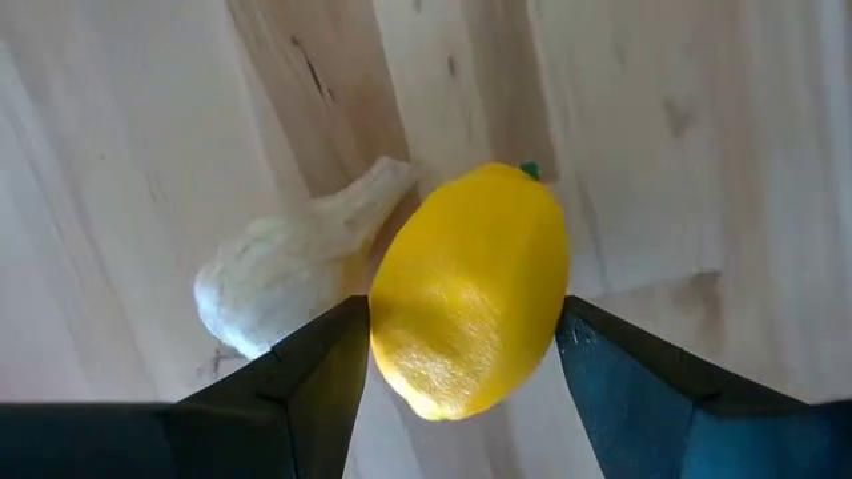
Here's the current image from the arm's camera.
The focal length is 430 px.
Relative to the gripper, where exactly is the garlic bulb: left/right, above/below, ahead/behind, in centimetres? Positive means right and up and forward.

-4.6, +1.1, +0.3

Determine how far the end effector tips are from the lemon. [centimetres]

2.1

